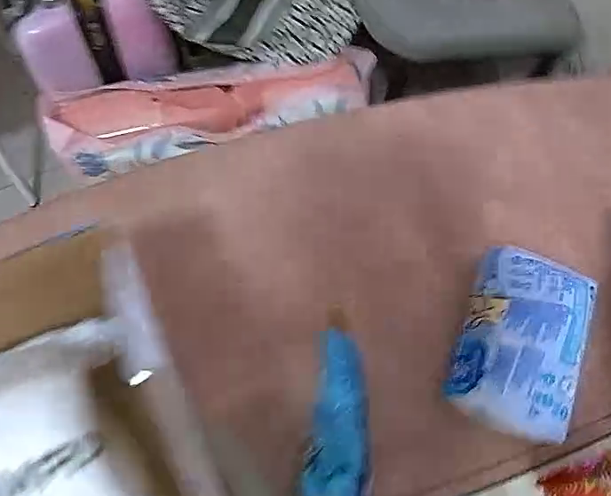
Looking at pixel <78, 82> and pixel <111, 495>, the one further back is pixel <78, 82>.
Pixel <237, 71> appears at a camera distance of 873 mm.
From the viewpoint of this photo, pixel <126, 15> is 764 mm away.
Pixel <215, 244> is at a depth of 324 mm.
